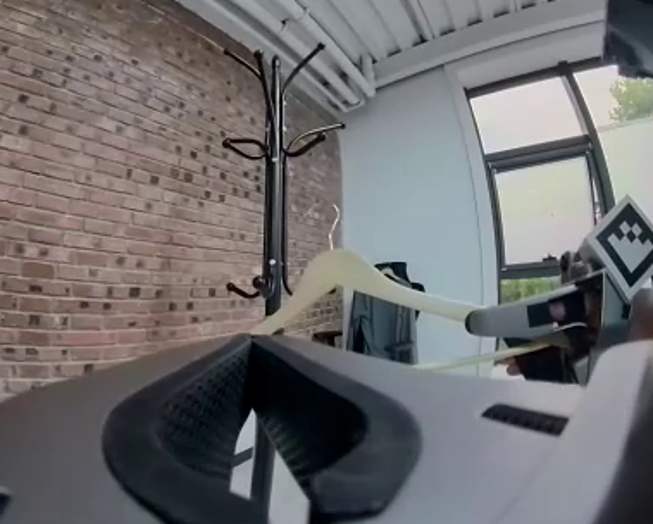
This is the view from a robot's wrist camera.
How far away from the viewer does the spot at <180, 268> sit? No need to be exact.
roughly 1.0 m
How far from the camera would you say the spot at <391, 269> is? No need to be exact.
roughly 2.0 m
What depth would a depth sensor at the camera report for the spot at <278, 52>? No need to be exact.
roughly 1.4 m
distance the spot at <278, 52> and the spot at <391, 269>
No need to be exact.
roughly 1.7 m
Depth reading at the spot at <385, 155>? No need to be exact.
roughly 2.2 m
